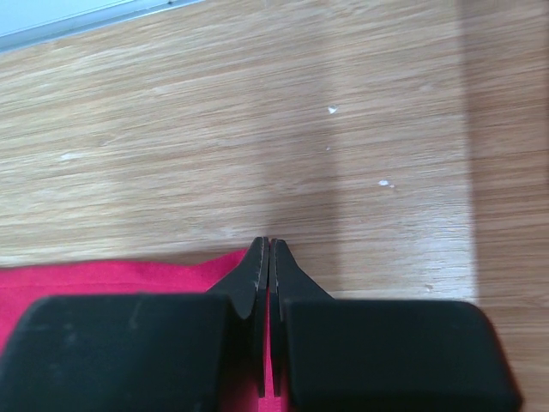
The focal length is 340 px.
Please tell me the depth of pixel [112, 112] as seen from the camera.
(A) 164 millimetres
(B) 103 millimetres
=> (A)
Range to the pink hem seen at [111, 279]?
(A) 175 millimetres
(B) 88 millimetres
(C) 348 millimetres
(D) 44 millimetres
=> (A)
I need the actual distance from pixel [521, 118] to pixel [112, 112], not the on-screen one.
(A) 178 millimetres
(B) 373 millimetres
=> (A)
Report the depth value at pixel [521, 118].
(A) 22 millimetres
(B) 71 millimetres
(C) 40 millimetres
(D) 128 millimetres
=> (D)
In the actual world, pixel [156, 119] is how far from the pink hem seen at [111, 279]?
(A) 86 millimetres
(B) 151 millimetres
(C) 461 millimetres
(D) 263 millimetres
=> (A)
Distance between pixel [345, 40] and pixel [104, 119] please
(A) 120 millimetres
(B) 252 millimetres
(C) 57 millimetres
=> (A)
